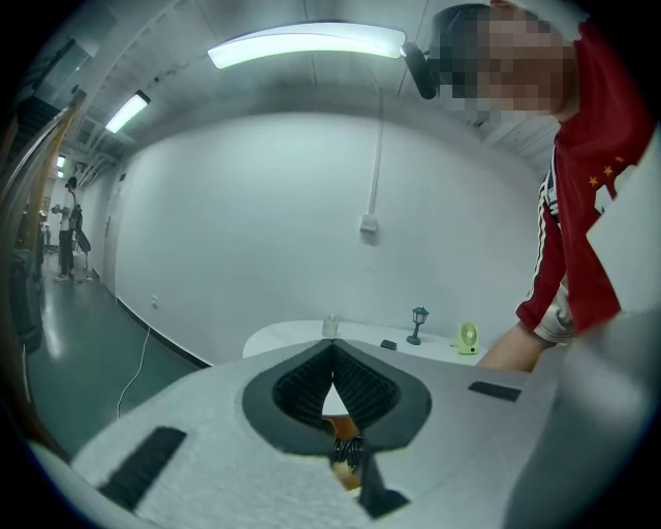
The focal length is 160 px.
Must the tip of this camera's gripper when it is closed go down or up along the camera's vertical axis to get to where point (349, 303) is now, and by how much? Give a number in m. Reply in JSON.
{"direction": "down", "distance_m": 0.187}

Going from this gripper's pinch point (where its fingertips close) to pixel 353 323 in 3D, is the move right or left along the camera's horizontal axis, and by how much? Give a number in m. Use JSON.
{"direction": "right", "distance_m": 0.123}

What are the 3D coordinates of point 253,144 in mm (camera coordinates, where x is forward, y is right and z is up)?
(938, -583, 894)

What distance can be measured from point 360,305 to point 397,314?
23.2 centimetres

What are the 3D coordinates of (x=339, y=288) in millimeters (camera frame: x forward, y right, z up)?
(887, 50, -155)

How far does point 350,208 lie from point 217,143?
1.296 metres

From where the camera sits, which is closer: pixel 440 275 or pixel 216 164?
pixel 440 275

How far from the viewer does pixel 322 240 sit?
2.945ft

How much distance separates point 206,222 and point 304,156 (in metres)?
0.844

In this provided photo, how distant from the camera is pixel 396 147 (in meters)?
0.888

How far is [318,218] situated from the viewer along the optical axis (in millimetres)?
901

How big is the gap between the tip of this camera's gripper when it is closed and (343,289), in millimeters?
786

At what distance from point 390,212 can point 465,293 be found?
0.750 metres

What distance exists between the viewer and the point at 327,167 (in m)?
0.907

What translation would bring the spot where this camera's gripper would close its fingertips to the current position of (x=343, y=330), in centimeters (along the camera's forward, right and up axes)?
(63.0, 5.6, -28.9)

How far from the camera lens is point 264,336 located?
54.8cm

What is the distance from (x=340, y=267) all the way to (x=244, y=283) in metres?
0.618

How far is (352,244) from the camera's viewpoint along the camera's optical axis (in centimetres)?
88.9

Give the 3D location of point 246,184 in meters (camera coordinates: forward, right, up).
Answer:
(0.929, -0.580, 0.535)

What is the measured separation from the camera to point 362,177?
35.22 inches

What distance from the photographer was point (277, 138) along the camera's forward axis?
930 millimetres

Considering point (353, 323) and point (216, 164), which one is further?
point (216, 164)

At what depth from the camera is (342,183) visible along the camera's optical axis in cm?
90.0

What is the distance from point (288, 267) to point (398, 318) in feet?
2.392
